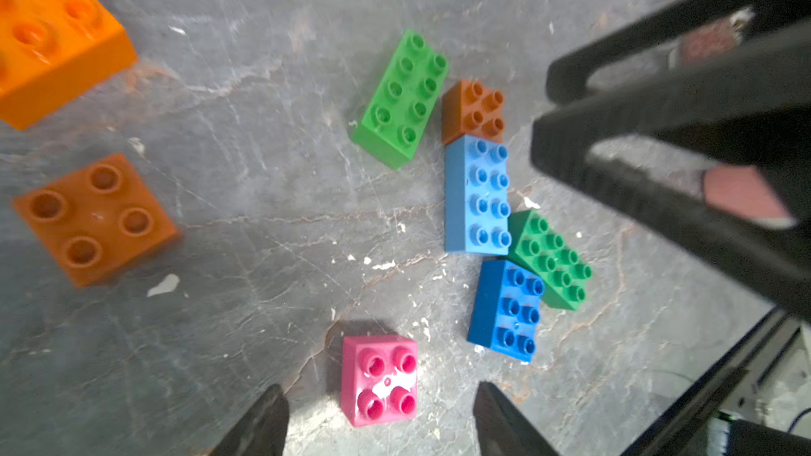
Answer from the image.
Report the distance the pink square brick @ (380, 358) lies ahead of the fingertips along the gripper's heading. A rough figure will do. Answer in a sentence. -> In the pointing direction, the distance still to close between the jaws and the pink square brick @ (380, 358) is 1 inch.
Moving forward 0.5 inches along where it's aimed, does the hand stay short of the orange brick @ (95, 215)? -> yes
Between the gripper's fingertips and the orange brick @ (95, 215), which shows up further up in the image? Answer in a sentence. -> In the image, the orange brick @ (95, 215) appears further up.
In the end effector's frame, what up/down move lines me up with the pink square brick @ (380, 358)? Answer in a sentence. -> For the arm to point straight at the pink square brick @ (380, 358), its up/down shift in the gripper's frame is 0.8 inches down.
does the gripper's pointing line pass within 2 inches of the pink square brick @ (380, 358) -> yes
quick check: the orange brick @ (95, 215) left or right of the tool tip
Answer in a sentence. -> Compared with the jaws, the orange brick @ (95, 215) is off to the left.
